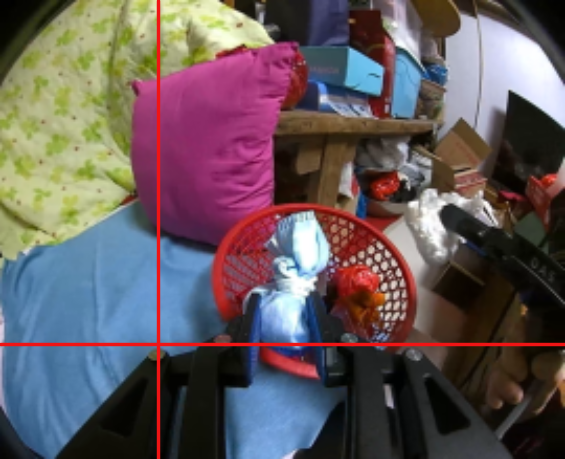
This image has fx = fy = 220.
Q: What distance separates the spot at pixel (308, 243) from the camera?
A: The spot at pixel (308, 243) lies at roughly 12.3 centimeters from the camera.
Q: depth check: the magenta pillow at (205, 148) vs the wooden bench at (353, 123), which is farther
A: Looking at the magenta pillow at (205, 148) and the wooden bench at (353, 123), the one further back is the wooden bench.
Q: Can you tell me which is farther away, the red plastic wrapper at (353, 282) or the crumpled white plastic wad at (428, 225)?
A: Out of the red plastic wrapper at (353, 282) and the crumpled white plastic wad at (428, 225), the one further from the camera is the red plastic wrapper.
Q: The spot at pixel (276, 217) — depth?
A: The camera's distance to the spot at pixel (276, 217) comes out to 30.9 centimeters.
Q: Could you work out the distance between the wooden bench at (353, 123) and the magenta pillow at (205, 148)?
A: In the real scene, the wooden bench at (353, 123) and the magenta pillow at (205, 148) are separated by 37.9 centimeters, point to point.
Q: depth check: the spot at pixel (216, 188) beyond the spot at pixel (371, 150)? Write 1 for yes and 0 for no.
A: 0
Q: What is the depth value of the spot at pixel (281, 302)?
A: Measured from the camera, the spot at pixel (281, 302) is 11.3 centimeters away.
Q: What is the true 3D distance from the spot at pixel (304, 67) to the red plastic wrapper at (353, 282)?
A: The spot at pixel (304, 67) and the red plastic wrapper at (353, 282) sit about 43.5 centimeters from each other.
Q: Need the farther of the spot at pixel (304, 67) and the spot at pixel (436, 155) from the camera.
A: In this photo, of the spot at pixel (304, 67) and the spot at pixel (436, 155), the more distant one is the spot at pixel (436, 155).
